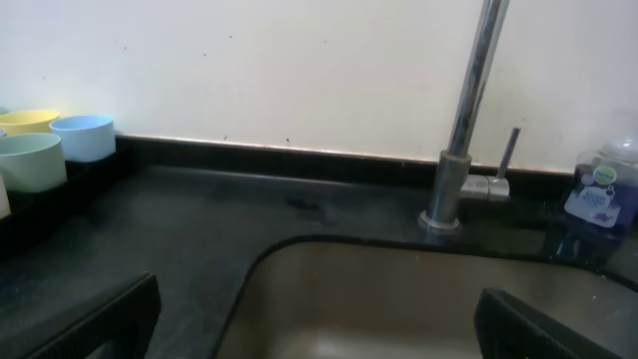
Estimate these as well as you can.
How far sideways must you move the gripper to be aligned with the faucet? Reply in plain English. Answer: Estimate: 6.5 inches to the right.
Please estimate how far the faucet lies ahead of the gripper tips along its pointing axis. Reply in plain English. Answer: Something like 11.2 inches.
